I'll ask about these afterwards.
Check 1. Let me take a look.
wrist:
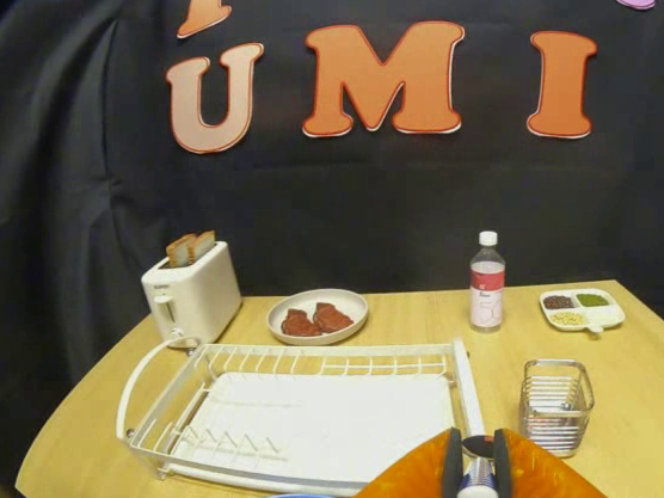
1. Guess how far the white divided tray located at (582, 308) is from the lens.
59.2 cm.
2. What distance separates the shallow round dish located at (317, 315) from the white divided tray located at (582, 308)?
50.2 cm.
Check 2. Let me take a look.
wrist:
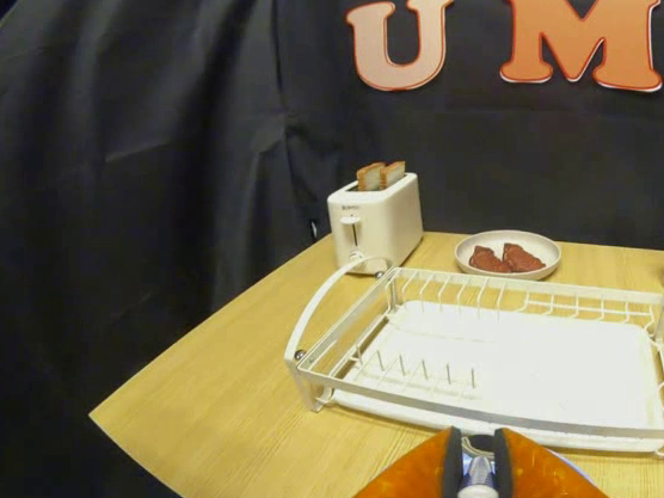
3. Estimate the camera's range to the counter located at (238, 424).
38.3 cm.
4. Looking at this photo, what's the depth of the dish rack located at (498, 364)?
39.6 cm.
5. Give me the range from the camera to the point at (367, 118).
96.2 cm.
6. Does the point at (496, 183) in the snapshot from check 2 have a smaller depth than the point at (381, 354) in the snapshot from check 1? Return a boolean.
False
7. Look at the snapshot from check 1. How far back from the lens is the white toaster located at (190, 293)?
65.3 cm.
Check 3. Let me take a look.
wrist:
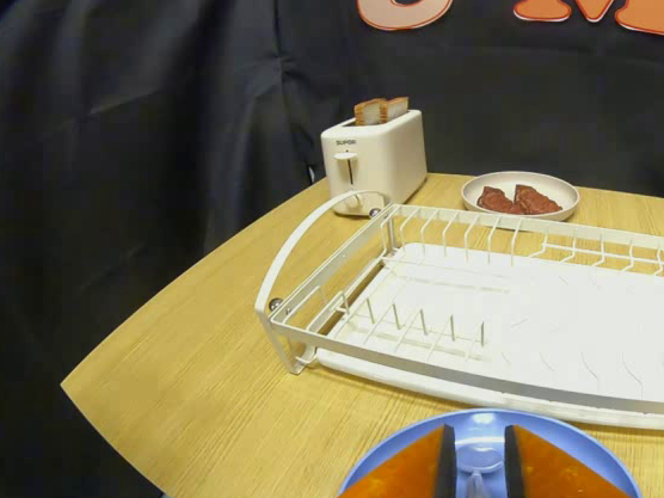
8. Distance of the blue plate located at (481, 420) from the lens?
21.7 cm.
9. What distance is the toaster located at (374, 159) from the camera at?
56.1 cm.
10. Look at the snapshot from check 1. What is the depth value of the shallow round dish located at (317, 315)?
74.4 cm.
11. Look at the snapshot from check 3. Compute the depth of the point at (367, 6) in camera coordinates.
76.4 cm.
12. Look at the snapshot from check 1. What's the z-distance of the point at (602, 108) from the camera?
67.0 cm.
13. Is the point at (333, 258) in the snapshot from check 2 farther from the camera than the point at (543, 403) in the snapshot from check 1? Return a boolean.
True
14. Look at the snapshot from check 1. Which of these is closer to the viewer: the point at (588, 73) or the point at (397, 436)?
The point at (397, 436).
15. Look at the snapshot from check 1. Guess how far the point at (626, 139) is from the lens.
67.4 cm.
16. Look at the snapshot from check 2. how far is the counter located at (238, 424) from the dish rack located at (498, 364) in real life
30.7 cm.
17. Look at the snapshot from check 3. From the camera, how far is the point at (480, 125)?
77.0 cm.
